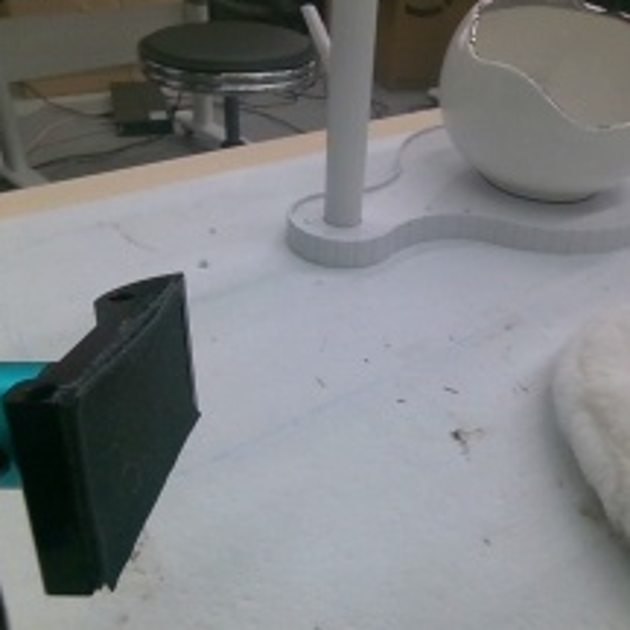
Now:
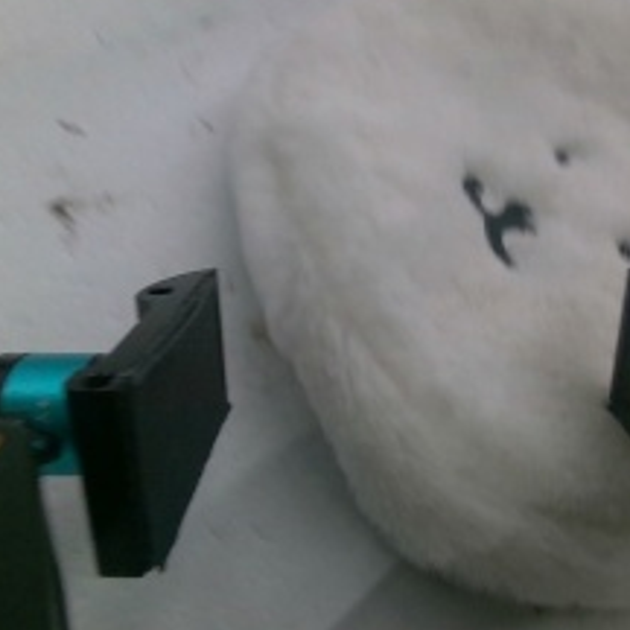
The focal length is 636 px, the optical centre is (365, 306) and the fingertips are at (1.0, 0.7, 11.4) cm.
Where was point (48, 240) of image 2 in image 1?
[455, 453]
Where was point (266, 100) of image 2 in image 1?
[576, 376]
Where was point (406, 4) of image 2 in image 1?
out of view
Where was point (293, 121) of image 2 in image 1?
[598, 388]
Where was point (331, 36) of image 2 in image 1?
[608, 340]
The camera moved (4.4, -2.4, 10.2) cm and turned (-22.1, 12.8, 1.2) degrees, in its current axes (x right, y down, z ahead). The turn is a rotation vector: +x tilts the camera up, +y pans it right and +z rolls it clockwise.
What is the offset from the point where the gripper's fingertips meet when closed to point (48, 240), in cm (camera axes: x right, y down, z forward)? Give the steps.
Same point in image 1: (455, 453)
Lens distortion: small
With the camera's turn undone = (455, 453) rotated by (22.1, -12.8, -1.2) degrees = (311, 203)
Parallax in x = 311 − 48 = 263 px
Pixels from centre = 311 − 365 = -54 px
Depth = (focal length × move right − pixels from centre × move ahead) / parallax = (636 × 4.4 − (-54) × 10.2) / 263 = (2798.4 − (-550.8)) / 263 = 3349.2 / 263 = 12.7 cm
Right of the camera = (x − centre x) × depth / focal length = (48 − 365) × 12.7 / 636 = -6.3 cm
Down from the camera = (y − centre y) × depth / focal length = (240 − 306) × 12.7 / 636 = -1.3 cm
From the fingertips = (right, down, depth) − fingertips = (-6.3, -1.3, 12.7) − (1.0, 0.7, 11.4) = (-7.3, -2.0, 1.3) cm
Is that point where the fingertips would close? no
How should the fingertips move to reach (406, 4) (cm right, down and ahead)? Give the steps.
Same point in image 1: out of view, so can't triangulate
Depth by eye ≈ 14.8 cm
Right of the camera = (x − centre x) × depth / focal length = (406 − 365) × 14.8 / 636 = 1.0 cm
Down from the camera = (y − centre y) × depth / focal length = (4 − 306) × 14.8 / 636 = -7.0 cm
From the fingertips = (right, down, depth) − fingertips = (1.0, -7.0, 14.8) − (1.0, 0.7, 11.4) = (0.0, -7.7, 3.4) cm
Is that point where the fingertips would close? no
